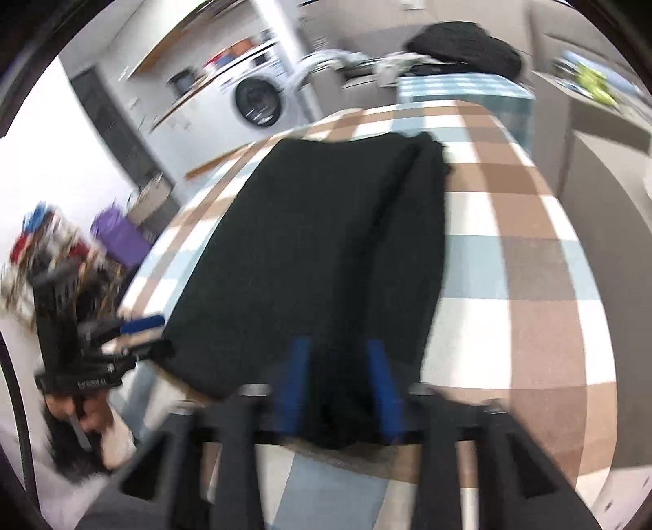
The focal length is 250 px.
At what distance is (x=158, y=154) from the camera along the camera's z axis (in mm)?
2563

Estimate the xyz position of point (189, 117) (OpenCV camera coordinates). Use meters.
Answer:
(-1.752, -1.962, 2.085)

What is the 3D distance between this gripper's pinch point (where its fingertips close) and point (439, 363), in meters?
0.067

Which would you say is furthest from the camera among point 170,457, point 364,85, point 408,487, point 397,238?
point 364,85

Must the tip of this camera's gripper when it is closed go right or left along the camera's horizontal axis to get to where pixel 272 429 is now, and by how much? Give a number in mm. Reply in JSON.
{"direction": "left", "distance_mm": 20}

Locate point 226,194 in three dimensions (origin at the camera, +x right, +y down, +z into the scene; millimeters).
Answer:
(-203, -163, 408)

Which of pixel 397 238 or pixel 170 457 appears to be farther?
pixel 397 238

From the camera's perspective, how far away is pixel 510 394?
0.379ft

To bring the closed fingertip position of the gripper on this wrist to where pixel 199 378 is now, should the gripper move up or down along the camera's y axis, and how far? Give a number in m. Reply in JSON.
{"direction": "down", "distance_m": 0.039}

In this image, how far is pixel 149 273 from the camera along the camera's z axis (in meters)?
0.364

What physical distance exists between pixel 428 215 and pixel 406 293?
7.8cm

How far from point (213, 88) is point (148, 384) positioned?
2878 millimetres

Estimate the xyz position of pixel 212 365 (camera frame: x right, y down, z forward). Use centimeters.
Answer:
(-9.6, 6.3, 16.9)

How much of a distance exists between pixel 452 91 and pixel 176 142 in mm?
3243

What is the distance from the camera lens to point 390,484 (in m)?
0.106

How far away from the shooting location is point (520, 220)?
0.606 ft

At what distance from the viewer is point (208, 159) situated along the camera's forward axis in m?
2.527

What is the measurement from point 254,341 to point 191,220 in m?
0.359

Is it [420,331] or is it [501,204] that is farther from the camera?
[501,204]

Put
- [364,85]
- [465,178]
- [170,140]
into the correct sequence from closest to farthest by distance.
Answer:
[465,178] → [364,85] → [170,140]

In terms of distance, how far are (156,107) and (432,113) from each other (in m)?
3.888

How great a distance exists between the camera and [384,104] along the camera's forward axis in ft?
4.537

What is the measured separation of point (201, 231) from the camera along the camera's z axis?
0.360 m

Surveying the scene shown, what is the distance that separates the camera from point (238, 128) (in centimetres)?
213.6

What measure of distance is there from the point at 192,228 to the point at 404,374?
16.73 inches

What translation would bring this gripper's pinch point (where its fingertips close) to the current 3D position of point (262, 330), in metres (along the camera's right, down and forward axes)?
(-0.055, -0.003, 0.044)
